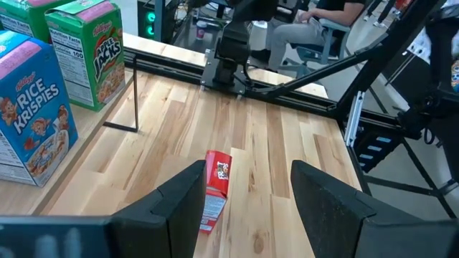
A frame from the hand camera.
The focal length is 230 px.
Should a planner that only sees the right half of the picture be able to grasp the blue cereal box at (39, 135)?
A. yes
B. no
B
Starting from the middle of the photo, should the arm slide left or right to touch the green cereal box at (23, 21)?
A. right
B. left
B
